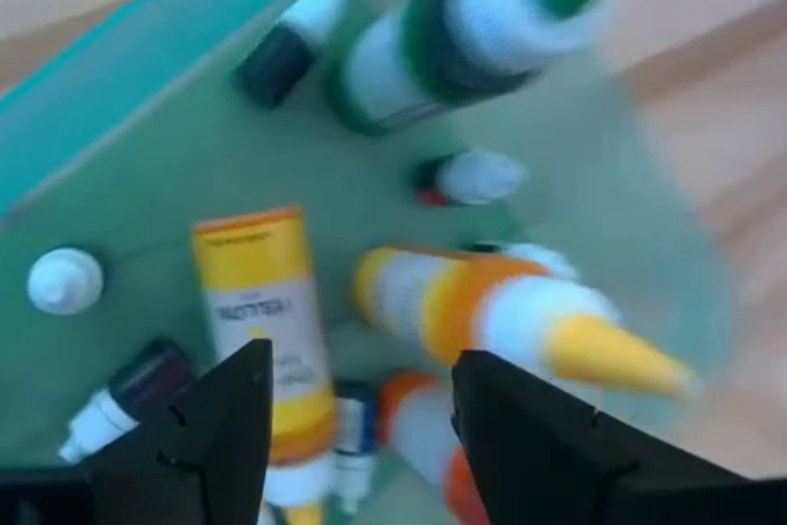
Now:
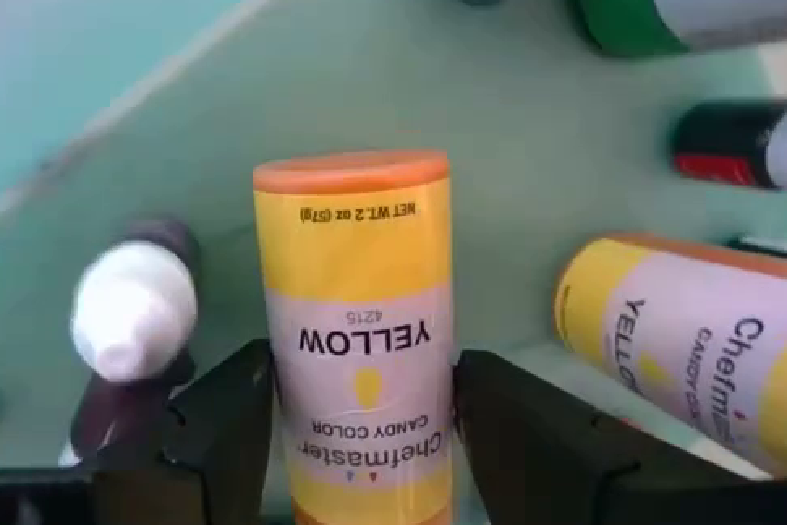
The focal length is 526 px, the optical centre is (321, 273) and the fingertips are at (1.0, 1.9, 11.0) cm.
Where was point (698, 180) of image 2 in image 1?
[435, 206]
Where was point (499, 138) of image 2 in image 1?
[301, 185]
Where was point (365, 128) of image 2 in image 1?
[215, 186]
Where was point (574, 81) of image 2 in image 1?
[342, 150]
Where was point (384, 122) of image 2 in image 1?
[227, 181]
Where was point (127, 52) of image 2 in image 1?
[59, 148]
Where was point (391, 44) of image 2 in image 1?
[225, 136]
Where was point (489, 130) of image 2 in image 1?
[294, 181]
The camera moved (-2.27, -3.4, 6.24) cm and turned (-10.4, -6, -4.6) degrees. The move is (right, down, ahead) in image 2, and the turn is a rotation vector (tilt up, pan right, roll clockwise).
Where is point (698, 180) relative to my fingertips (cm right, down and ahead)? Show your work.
Match in image 1: (435, 206)
Lens distortion: small
Without the rotation = (435, 206) rotated by (10.4, 6, 4.6) degrees = (510, 114)
Shift in x = 510 - 698 = -188 px
Pixels from centre = 510 - 321 = 189 px
Depth = (focal length * move right - pixels from centre * move ahead) / shift = (526 * (-2.27) - 189 * 6.24) / (-188) = (-1194.02 - 1179.36) / (-188) = -2373.38 / (-188) = 12.6 cm
Right of the camera: about 9.2 cm
Down from the camera: about -2.3 cm
Offset = (right, down, depth) - fingertips = (9.2, -2.3, 12.6) - (1.0, 1.9, 11.0) = (8.2, -4.2, 1.6) cm
Between the fingers? no
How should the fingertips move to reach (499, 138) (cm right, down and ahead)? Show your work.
Match in image 1: (301, 185)
Lens distortion: small
Without the rotation = (301, 185) rotated by (10.4, 6, 4.6) degrees = (368, 83)
Shift in x = 368 - 499 = -131 px
Pixels from centre = 368 - 321 = 47 px
Depth = (focal length * move right - pixels from centre * move ahead) / shift = (526 * (-2.27) - 47 * 6.24) / (-131) = (-1194.02 - 293.28) / (-131) = -1487.3 / (-131) = 11.4 cm
Right of the camera = (x - centre x) * depth / focal length = (499 - 321) * 11.4 / 526 = 3.9 cm
Down from the camera = (y - centre y) * depth / focal length = (138 - 273) * 11.4 / 526 = -2.9 cm
Offset = (right, down, depth) - fingertips = (3.9, -2.9, 11.4) - (1.0, 1.9, 11.0) = (2.9, -4.8, 0.4) cm
Between the fingers? no
